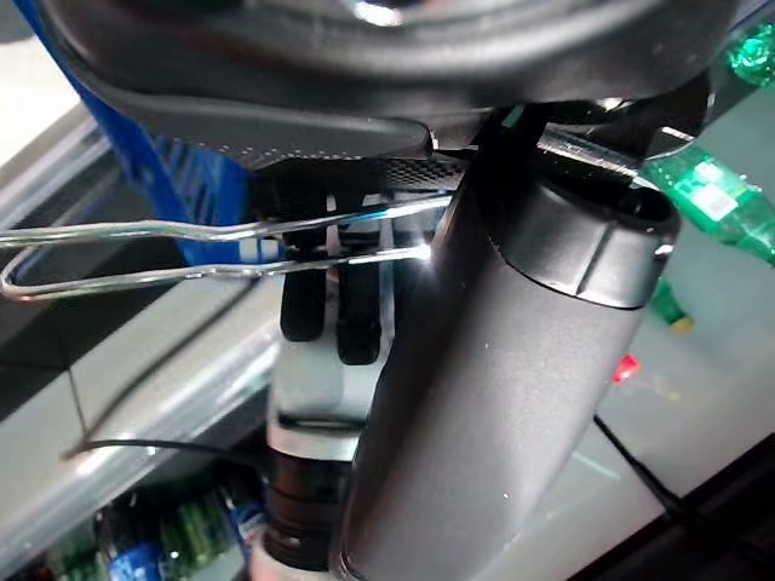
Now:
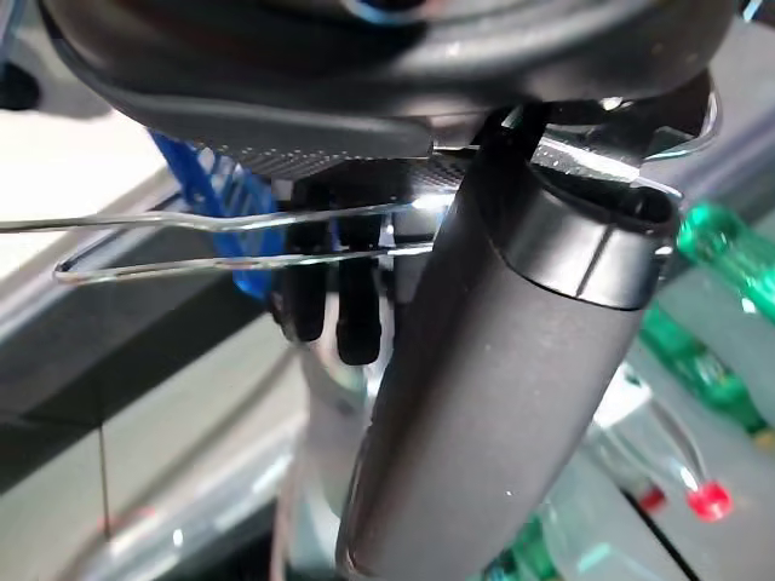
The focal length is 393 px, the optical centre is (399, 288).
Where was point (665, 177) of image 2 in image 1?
hidden
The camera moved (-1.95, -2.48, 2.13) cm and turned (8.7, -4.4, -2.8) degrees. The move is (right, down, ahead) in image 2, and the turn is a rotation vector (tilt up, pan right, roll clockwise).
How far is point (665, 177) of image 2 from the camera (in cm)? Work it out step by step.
In image 1: hidden, so can't triangulate
Depth by eye ~ 40.3 cm
